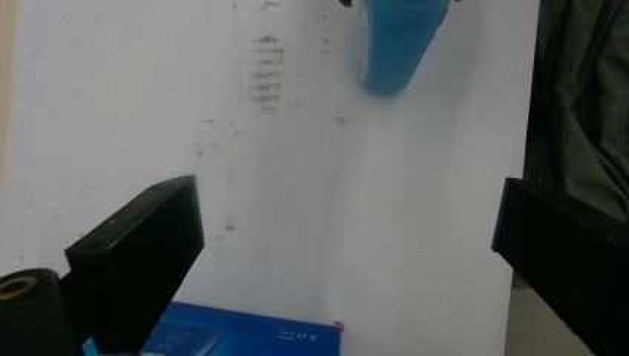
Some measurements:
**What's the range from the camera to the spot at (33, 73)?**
32.4 centimetres

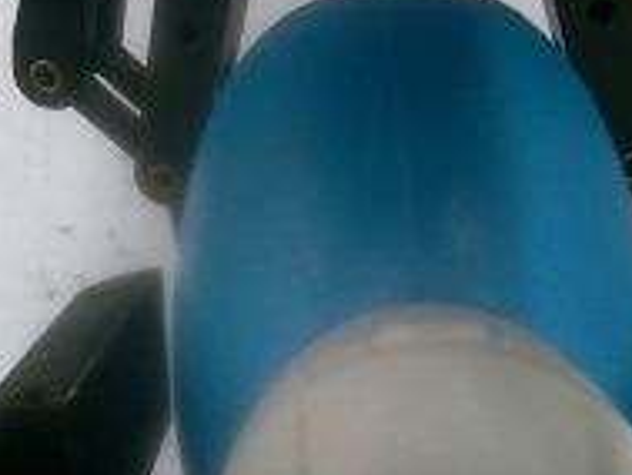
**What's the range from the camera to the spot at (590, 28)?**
9.4 centimetres

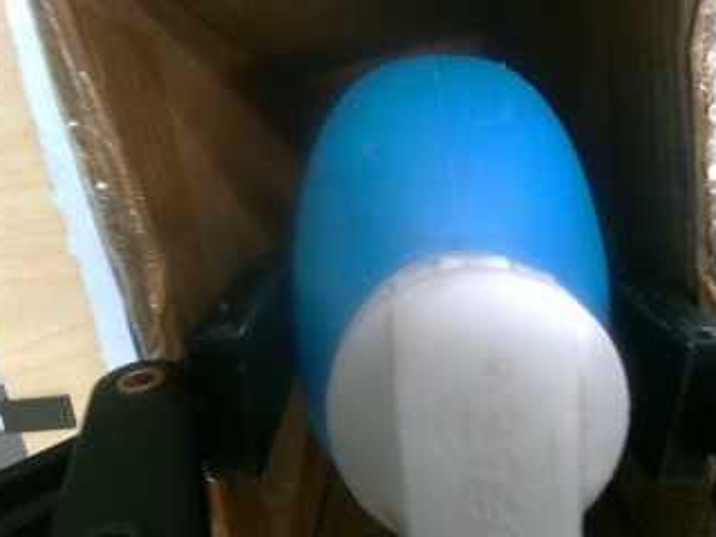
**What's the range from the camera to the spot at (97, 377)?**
29.4 centimetres

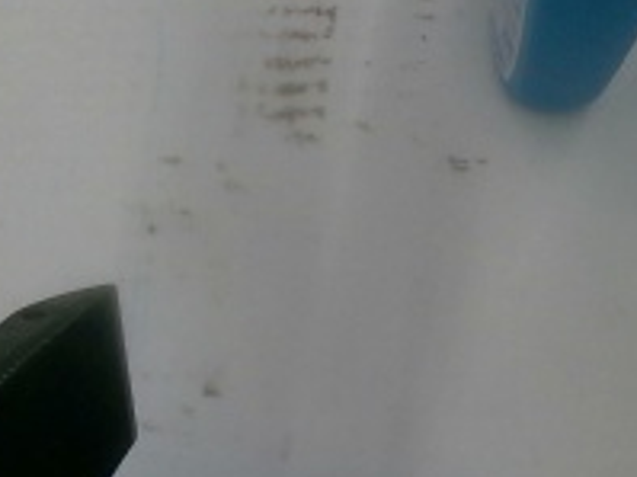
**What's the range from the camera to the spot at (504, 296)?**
28.5 centimetres

